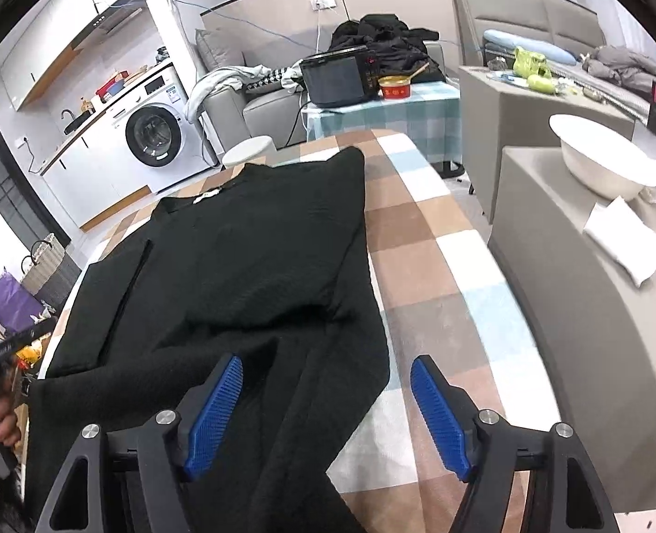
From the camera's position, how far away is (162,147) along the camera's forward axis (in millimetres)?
1843

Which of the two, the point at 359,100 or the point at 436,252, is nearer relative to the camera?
the point at 436,252

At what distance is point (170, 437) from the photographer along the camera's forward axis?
2.35 inches

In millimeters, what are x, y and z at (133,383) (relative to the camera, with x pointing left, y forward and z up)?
(187, 209, -108)

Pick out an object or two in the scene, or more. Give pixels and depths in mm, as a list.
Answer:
- checked worktop (424, 265): 249 mm

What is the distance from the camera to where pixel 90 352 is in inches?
10.90

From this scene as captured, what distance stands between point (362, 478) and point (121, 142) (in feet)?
8.870

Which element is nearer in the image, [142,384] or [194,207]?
[142,384]

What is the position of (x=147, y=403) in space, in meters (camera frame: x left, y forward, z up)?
(0.169, 0.204, -0.123)

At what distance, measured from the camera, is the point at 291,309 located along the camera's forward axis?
23.2cm

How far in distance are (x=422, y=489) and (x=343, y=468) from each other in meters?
0.054

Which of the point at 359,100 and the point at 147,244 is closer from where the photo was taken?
the point at 147,244

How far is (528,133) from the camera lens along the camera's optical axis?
0.498m

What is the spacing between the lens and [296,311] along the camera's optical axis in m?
0.230

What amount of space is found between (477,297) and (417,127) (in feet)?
3.093

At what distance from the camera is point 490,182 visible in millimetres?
658

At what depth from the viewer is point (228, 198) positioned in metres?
0.424

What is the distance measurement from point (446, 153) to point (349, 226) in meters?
0.960
